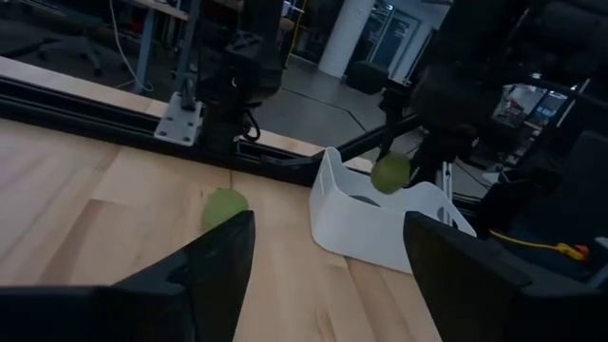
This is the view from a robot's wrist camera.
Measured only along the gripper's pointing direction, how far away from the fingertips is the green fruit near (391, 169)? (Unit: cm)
24.8

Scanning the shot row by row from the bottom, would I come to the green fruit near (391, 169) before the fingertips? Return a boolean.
false

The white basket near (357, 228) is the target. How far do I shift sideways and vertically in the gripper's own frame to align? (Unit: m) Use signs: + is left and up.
[-0.048, -0.123]

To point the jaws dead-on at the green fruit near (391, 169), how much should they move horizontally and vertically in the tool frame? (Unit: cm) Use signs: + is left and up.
[-9.0, -6.4]

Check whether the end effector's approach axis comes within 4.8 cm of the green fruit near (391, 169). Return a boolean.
false

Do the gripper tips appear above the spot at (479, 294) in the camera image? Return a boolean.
true

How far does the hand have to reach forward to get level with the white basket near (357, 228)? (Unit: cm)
21.3

